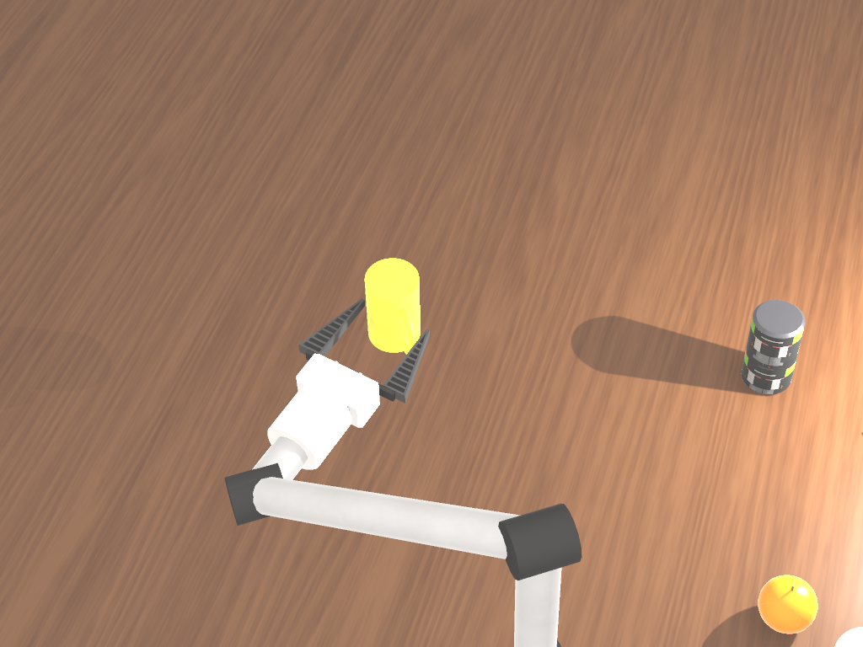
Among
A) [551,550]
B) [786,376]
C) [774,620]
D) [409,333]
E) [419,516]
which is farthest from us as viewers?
[786,376]

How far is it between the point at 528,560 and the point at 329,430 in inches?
16.65

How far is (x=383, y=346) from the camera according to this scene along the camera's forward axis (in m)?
1.868

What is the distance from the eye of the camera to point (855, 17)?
8.121 ft

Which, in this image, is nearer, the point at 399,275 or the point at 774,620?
the point at 774,620

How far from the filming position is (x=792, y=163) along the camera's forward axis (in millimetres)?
2245

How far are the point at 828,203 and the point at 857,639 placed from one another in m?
0.750

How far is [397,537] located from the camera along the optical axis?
1.505 meters

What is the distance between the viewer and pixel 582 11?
8.230ft

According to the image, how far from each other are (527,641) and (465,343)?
0.615m

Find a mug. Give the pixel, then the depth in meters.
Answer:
(393,305), 1.798 meters

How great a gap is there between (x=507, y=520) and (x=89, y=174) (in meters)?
1.152

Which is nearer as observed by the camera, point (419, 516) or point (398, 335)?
point (419, 516)

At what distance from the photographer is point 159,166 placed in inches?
89.86

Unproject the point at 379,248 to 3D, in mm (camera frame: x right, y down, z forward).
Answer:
(-76, -109, 2150)

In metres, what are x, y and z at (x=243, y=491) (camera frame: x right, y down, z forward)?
(-0.211, 0.189, 1.654)

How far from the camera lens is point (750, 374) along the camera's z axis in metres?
1.936

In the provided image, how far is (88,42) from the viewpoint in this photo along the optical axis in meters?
2.493
